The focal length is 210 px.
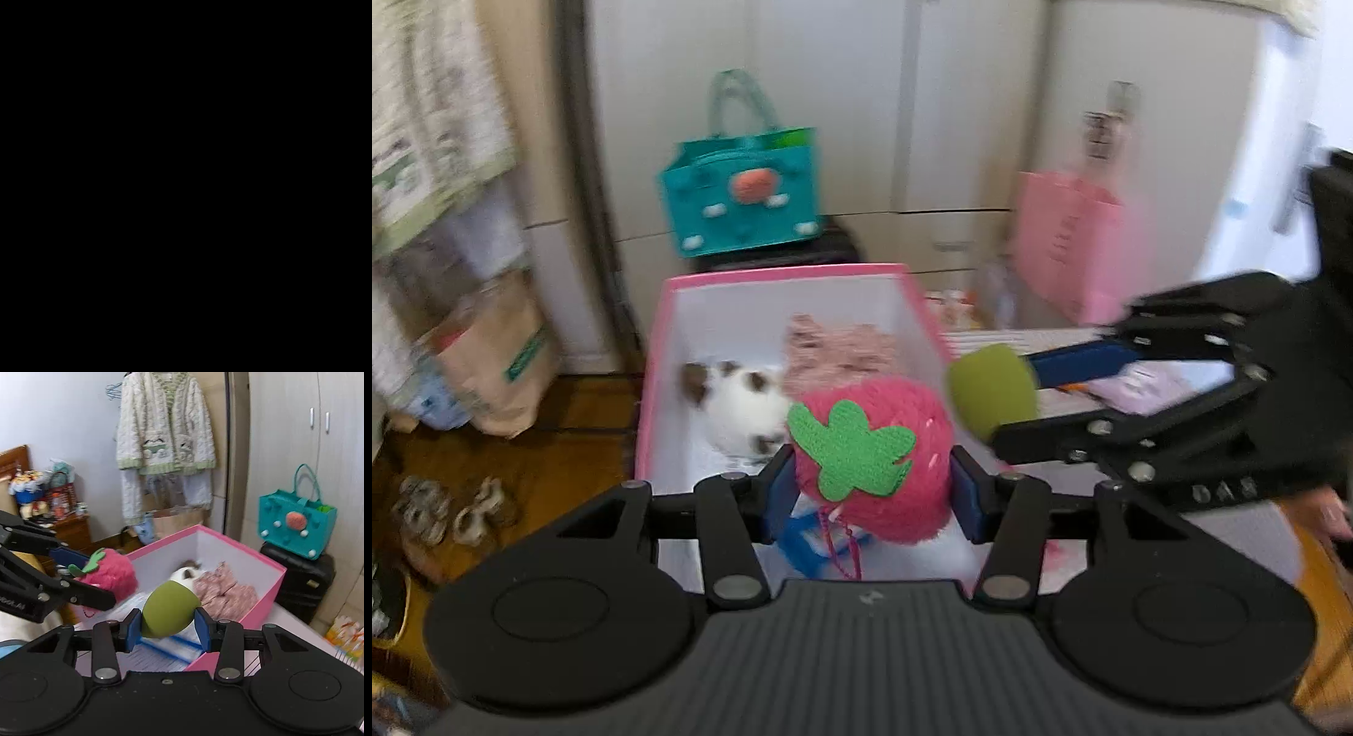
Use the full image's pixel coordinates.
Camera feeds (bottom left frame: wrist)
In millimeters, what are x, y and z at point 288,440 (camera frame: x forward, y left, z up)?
(756, -486, 516)

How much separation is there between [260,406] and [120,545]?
1.55 m

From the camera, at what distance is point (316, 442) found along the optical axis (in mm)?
664

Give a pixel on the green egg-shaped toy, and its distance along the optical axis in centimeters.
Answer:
(169,612), 13.3 centimeters

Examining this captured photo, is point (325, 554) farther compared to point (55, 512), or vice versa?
point (55, 512)

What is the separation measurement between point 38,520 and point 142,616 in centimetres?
129.1

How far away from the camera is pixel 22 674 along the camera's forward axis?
4.1cm

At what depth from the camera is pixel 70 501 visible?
1216 millimetres

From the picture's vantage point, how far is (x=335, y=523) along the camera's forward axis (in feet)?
2.44

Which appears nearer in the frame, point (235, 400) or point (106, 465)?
point (235, 400)

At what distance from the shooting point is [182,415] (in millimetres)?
960

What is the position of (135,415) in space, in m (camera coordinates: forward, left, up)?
(0.841, 0.211, 0.684)

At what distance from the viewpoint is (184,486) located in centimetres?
131.8

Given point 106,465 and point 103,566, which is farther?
point 106,465

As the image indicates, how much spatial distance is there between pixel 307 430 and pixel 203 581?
0.84 meters

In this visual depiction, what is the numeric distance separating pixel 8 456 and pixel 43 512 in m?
0.52

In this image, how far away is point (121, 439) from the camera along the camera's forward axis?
895mm

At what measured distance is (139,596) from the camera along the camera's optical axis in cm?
39.0
